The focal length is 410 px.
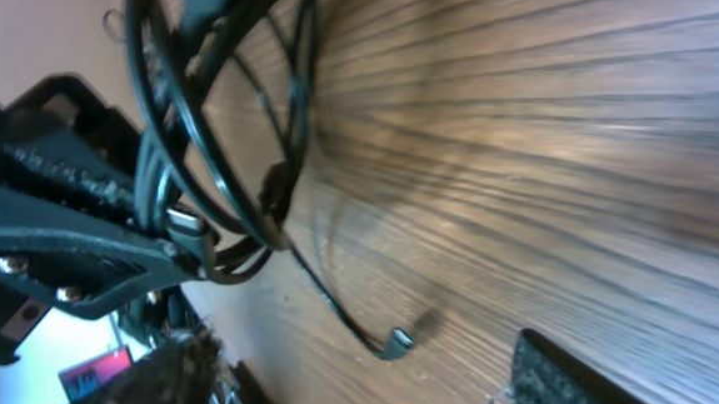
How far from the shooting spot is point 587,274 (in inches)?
4.70

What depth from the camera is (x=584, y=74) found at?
0.345ft

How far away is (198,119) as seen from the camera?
0.301 feet

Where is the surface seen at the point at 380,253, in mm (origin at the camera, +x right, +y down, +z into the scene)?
(11, 26, 208)

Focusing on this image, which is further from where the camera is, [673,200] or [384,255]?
[384,255]

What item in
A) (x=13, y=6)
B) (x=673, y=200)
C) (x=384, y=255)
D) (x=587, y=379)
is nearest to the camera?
(x=587, y=379)

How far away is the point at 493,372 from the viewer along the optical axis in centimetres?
16.3

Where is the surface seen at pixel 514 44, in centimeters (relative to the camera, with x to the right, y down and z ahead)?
(4.6, -4.7, 11.9)

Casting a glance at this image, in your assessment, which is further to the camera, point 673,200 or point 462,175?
point 462,175

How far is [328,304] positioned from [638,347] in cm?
19.6

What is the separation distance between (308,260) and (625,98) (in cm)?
22.4

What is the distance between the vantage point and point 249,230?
4.21 inches

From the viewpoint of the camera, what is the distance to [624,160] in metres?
0.103

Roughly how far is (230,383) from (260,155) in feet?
1.217

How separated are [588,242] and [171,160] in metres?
0.115

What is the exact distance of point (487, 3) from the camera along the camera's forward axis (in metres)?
0.123

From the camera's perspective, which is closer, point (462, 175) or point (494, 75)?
point (494, 75)

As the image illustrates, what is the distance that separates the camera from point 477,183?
0.145m

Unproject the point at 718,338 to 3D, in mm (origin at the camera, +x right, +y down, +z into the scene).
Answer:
(88, 33, 96)

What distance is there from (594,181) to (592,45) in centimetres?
3.6

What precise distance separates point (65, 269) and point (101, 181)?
4.2 cm

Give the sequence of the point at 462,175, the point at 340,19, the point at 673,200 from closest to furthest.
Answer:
the point at 673,200
the point at 462,175
the point at 340,19

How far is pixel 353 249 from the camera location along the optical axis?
9.07 inches
